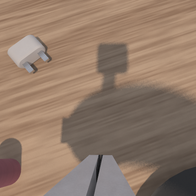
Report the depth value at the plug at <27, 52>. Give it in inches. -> around 8.2 inches
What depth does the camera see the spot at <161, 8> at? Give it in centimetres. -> around 23.4 centimetres
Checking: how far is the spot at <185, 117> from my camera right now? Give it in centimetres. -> around 18.6 centimetres
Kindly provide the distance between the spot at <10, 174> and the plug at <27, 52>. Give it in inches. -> around 5.1 inches
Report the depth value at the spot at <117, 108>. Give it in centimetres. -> around 19.6 centimetres
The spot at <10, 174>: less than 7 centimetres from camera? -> no
